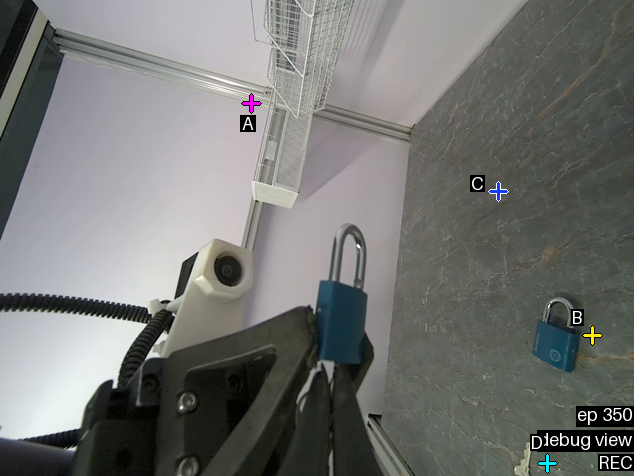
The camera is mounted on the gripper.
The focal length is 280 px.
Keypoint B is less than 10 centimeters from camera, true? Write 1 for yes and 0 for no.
0
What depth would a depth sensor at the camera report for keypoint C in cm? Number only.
39.4
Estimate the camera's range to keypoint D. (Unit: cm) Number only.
27.4
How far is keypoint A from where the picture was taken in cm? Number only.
78.2
